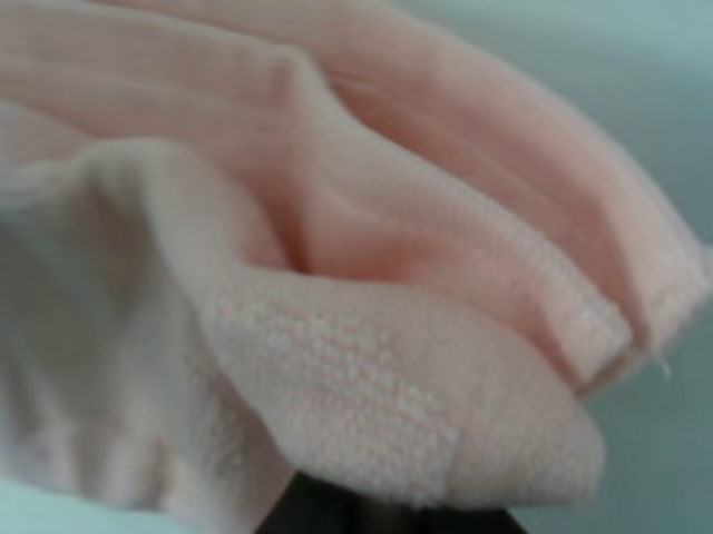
Question: Tell me: the point at (614,458) or the point at (682,184), which is nearer the camera?
A: the point at (682,184)
B: the point at (614,458)
Answer: A

Question: Tell me: the point at (671,463) or the point at (677,70), which is nearer the camera?
A: the point at (677,70)
B: the point at (671,463)
Answer: A

Question: Tell me: the point at (648,510) or the point at (695,206), which is nearer the camera?
A: the point at (648,510)
B: the point at (695,206)
Answer: B

Question: Please tell me the depth of the point at (671,126) as seen from the camera.
A: 1.4 cm
B: 12.3 cm
C: 6.0 cm
D: 2.9 cm
Answer: B

